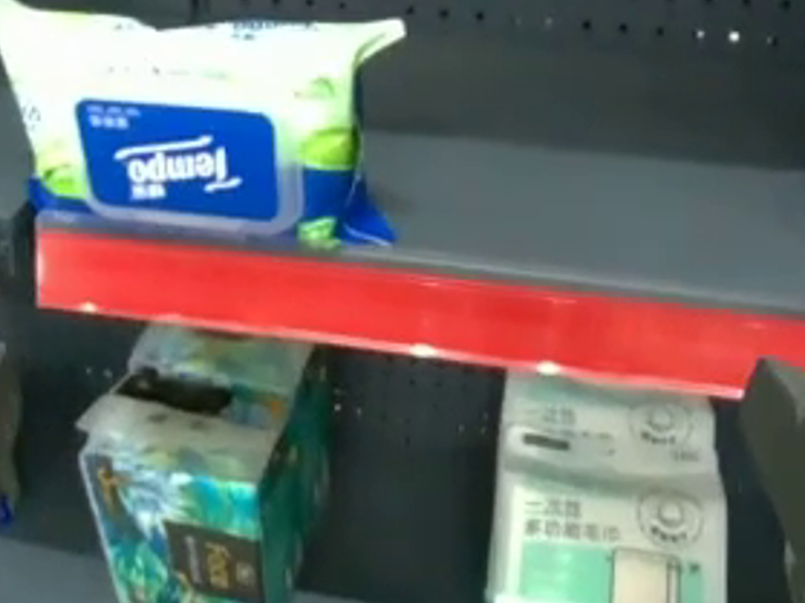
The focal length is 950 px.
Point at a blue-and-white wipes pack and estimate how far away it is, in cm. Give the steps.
Pixel: (186, 119)
Edge pixels: (173, 226), (190, 28)
Size in the image = √((190 - 173)² + (226 - 28)²) = 199 px
Physical size ≈ 9.0 cm
Depth = focal length × physical size / size in the image = 950 × 9.0 / 199 = 43.0 cm
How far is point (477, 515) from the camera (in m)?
0.85
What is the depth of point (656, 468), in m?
0.75
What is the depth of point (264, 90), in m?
0.41
